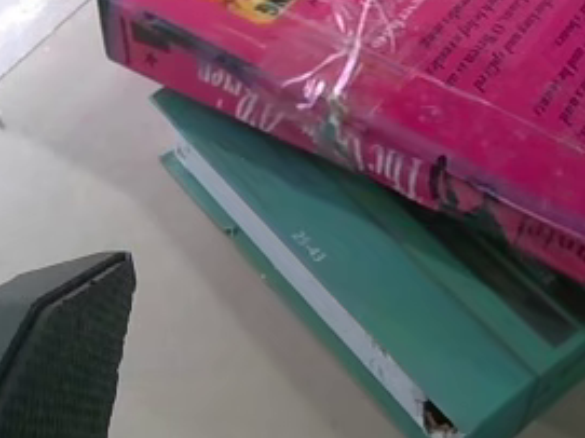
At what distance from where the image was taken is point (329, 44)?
0.881 ft

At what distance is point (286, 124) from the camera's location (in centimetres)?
26.7

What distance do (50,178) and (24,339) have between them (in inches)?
9.29

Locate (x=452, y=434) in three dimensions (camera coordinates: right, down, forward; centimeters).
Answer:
(4.1, 5.6, 21.8)

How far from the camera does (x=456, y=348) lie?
0.745 ft

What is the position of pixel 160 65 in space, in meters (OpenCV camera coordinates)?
(-0.044, -0.052, 0.289)

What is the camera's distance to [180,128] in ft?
0.947

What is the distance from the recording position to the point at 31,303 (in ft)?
0.261

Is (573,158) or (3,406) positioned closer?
(3,406)

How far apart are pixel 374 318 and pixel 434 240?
0.108 feet

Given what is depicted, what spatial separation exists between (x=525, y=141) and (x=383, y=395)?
0.086 metres

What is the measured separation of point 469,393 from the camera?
0.718ft

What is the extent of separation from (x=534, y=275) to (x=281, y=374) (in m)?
0.080

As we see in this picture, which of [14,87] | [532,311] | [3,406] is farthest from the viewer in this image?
[14,87]

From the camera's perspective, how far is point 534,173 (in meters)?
0.235

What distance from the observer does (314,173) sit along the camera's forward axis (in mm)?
270

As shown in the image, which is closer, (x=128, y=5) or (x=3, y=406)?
(x=3, y=406)
